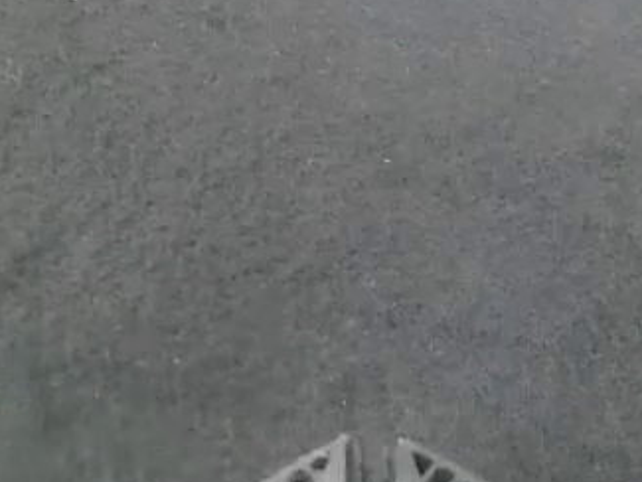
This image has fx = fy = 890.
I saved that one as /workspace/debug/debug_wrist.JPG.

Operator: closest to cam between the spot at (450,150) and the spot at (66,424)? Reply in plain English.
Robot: The spot at (66,424), it seems.
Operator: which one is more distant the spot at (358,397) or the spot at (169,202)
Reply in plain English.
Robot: Looks like the spot at (169,202).
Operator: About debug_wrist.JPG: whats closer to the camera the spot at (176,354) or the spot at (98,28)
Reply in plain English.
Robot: Going with the spot at (176,354).
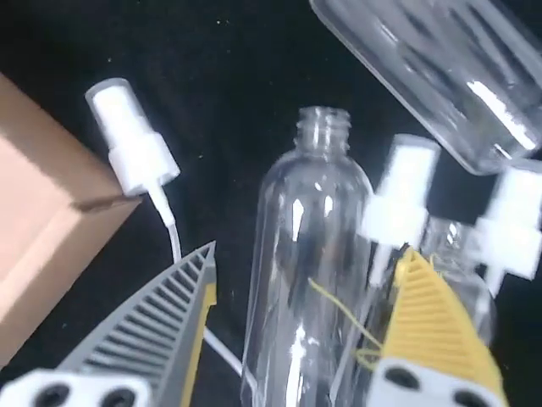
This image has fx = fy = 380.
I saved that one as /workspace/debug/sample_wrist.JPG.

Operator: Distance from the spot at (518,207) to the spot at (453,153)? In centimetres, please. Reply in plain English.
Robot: Straight line: 3.1 centimeters.
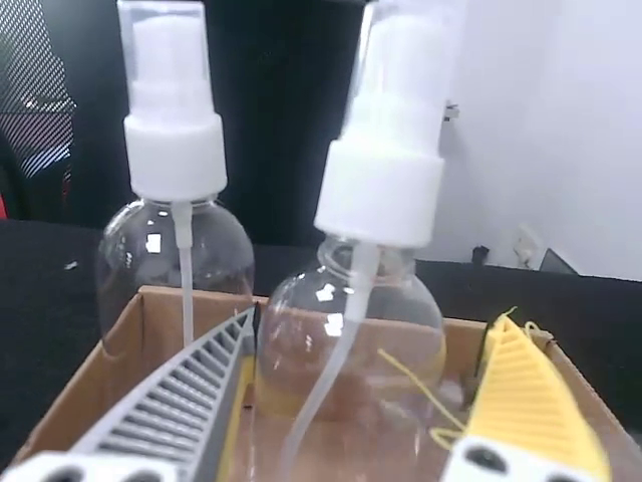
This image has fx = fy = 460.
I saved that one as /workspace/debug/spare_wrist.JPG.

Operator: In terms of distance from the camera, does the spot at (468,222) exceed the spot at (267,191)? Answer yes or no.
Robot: Yes
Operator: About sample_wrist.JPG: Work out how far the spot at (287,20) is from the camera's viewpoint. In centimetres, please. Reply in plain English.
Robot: 16.3 centimeters.
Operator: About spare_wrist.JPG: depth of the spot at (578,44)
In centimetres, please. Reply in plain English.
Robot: The camera is 98.8 centimeters from the spot at (578,44).
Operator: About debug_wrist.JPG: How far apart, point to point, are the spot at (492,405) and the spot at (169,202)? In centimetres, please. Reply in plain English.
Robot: That's roughly 9.1 centimeters.
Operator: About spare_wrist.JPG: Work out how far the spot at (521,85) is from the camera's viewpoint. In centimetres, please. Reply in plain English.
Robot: That's 119.4 centimeters.
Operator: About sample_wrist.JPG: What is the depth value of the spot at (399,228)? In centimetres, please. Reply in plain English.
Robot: Maybe 15.2 centimeters.
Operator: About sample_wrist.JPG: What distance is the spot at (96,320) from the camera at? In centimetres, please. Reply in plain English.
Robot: Close to 18.0 centimeters.
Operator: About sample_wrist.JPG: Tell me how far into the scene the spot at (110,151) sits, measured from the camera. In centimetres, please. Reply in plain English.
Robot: About 16.5 centimeters.
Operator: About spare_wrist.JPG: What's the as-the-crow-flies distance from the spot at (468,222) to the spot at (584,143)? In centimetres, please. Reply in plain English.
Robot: Just about 49.5 centimeters.
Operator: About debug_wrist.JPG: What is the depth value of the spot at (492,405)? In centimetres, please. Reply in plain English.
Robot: Somewhere near 18.9 centimeters.
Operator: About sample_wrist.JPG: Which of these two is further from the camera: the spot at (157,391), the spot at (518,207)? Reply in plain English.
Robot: the spot at (518,207)
